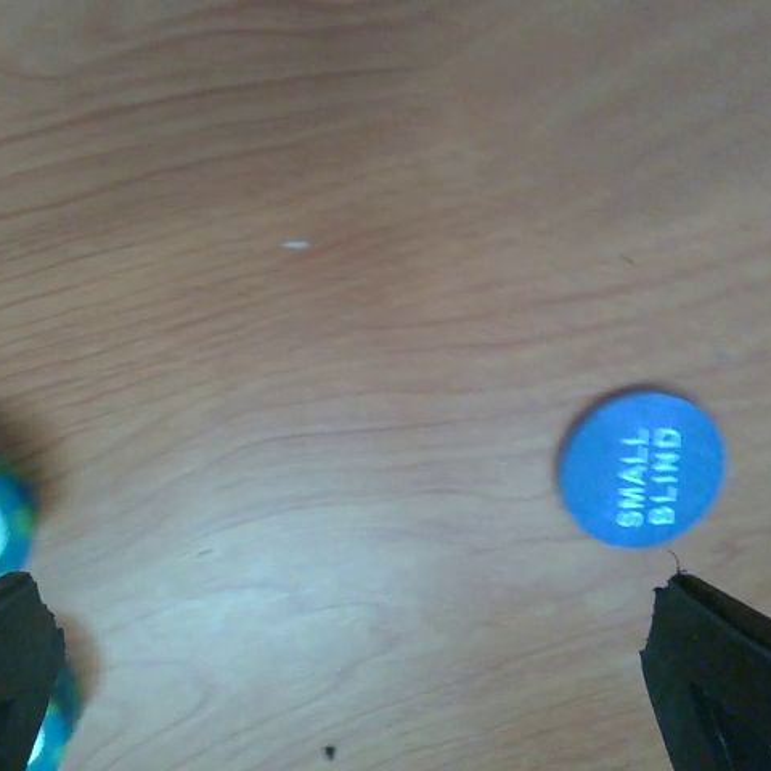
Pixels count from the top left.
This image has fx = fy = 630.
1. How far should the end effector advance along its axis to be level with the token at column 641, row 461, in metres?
Around 0.08 metres forward.
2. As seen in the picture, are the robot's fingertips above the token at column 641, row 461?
No.
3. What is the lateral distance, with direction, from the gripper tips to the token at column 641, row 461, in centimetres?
About 8 centimetres to the right.
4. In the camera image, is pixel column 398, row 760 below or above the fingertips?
In the camera image, pixel column 398, row 760 is below the fingertips.
